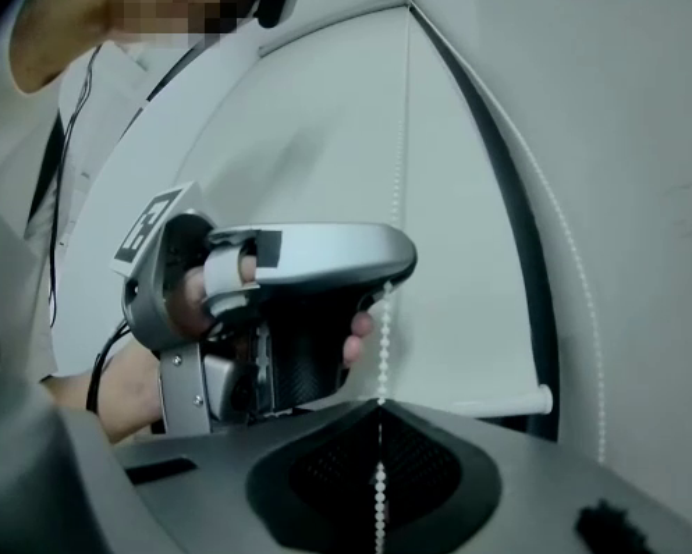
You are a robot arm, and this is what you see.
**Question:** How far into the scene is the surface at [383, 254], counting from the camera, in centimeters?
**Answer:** ~10.6 centimeters

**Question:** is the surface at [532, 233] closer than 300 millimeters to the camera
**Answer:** Yes

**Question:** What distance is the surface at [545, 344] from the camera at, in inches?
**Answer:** ~5.1 inches

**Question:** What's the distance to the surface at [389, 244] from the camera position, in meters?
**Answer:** ~0.107 meters

